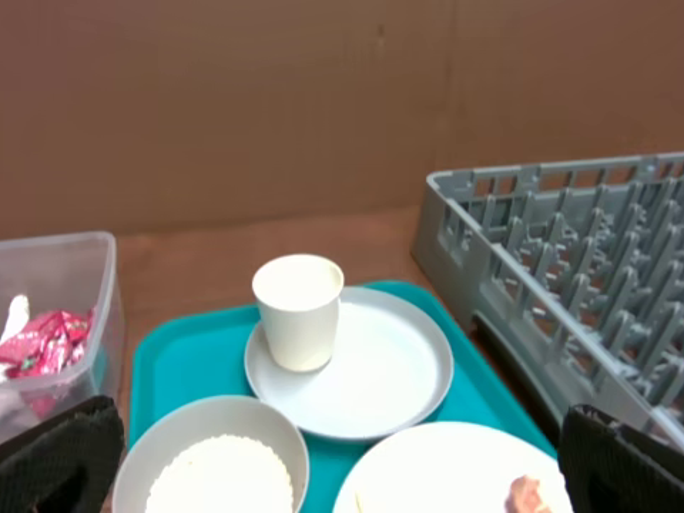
Tell me the actual length of the white cup. Use centimetres.
Roughly 10.3 centimetres at its longest.
the white cup, width
Use centimetres.
Just about 6.4 centimetres.
When you look at this photo, can you tell me which of the two, the white cup or the small grey bowl, is positioned farther away from the camera that took it?
The white cup is more distant.
